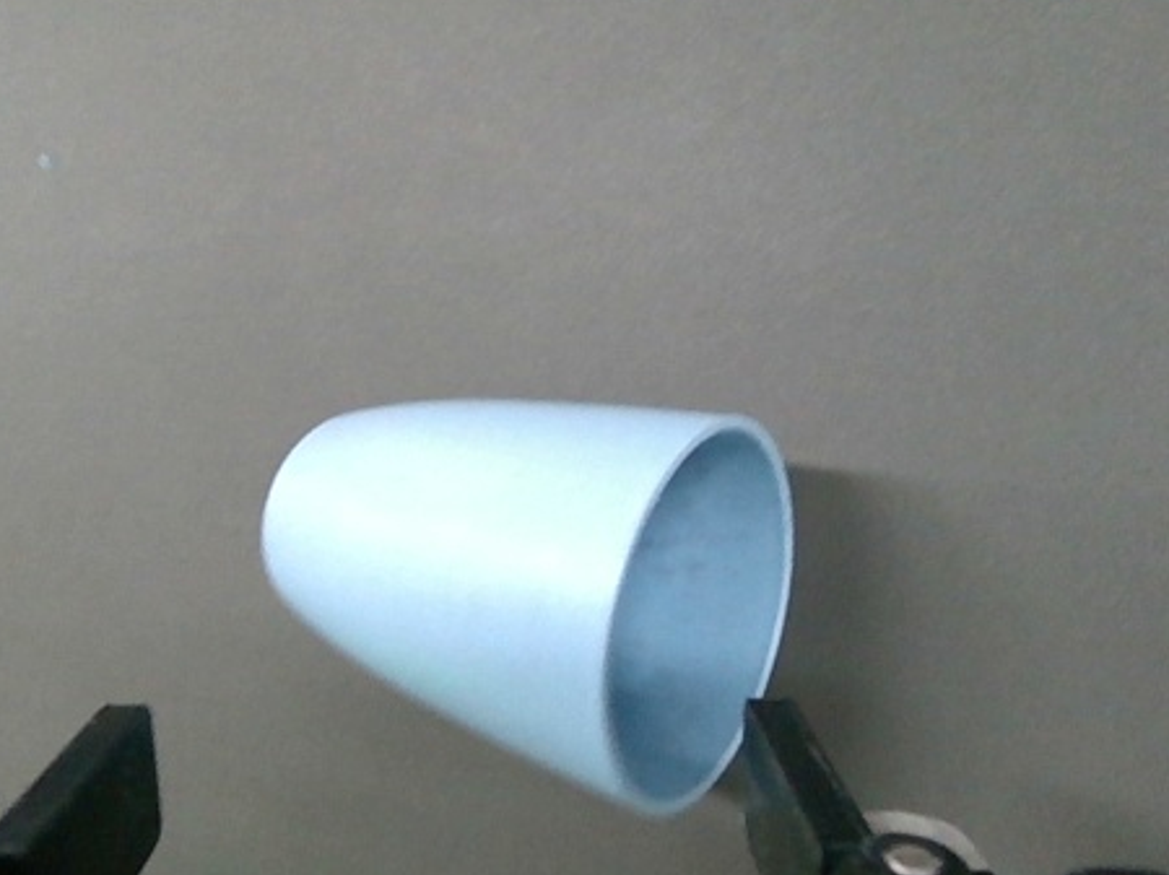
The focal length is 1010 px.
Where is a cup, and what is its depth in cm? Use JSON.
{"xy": [565, 572], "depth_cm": 17.6}
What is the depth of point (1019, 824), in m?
0.203
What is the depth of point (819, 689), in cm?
22.5
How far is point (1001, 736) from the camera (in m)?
0.206
